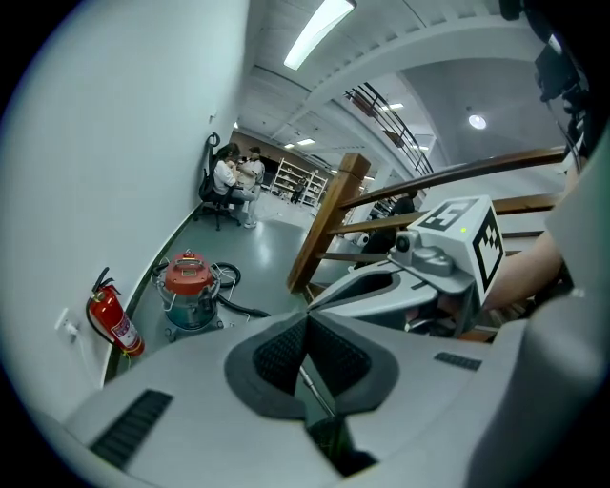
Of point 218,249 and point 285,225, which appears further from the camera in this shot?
point 285,225

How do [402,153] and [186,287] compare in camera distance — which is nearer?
[186,287]

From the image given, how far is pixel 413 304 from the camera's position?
0.076 metres

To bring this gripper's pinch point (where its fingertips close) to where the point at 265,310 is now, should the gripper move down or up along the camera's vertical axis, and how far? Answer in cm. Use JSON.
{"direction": "down", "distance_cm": 47.3}

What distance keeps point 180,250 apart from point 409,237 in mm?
1648

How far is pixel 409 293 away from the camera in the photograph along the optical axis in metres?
0.085

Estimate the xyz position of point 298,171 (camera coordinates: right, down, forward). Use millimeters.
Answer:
(-211, -2487, 4690)

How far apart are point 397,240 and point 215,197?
1.983 metres

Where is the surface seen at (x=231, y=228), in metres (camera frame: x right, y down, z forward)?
(-1.055, -0.206, 1.924)

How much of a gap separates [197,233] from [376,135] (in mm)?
3725

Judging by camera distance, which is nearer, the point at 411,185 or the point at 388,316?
the point at 388,316

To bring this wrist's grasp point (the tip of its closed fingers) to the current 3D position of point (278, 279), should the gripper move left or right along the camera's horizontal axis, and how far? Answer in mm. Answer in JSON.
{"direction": "left", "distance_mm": 274}

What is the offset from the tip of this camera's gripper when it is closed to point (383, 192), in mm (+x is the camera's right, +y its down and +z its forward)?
(418, -328, 590)

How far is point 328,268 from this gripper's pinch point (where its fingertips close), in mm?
2092

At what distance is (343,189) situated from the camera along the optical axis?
95.3cm

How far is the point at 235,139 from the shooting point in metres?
4.099

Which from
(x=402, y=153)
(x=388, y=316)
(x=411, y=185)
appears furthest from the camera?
(x=402, y=153)

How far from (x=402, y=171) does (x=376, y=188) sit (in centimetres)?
93.3

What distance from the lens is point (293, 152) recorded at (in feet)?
15.125

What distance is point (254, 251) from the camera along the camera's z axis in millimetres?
1696

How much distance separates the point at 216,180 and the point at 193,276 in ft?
4.495

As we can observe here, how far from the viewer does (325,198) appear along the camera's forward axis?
108.1 cm

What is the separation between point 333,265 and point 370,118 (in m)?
3.056

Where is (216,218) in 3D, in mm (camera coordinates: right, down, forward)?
(-1201, -326, 1775)

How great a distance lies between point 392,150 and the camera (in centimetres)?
278.1

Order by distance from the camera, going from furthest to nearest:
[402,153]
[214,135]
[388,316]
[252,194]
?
[402,153]
[252,194]
[214,135]
[388,316]

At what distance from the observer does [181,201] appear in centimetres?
118.0
